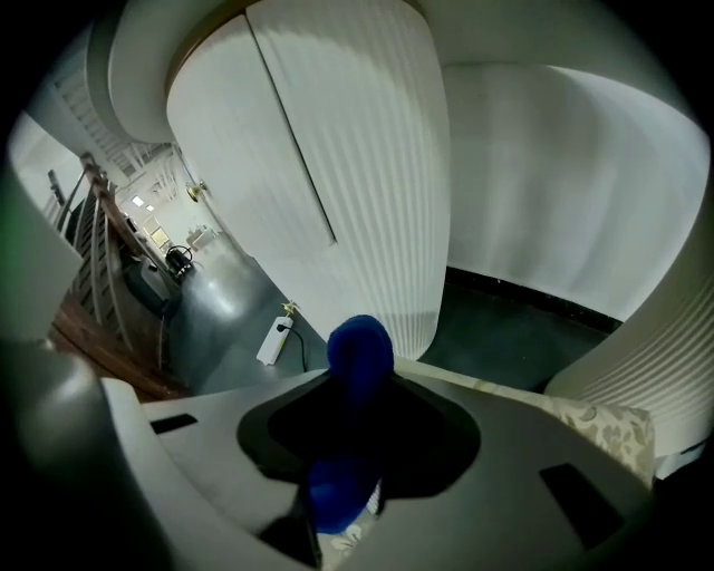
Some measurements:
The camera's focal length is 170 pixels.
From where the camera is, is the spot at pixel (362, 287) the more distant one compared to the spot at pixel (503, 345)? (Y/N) N.
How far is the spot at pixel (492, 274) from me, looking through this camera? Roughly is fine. ~0.53 m.
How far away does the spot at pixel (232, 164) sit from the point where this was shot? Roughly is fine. ~0.11 m.
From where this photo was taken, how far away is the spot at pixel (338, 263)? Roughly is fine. ~0.18 m.
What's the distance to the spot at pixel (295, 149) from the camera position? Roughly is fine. ~0.10 m.
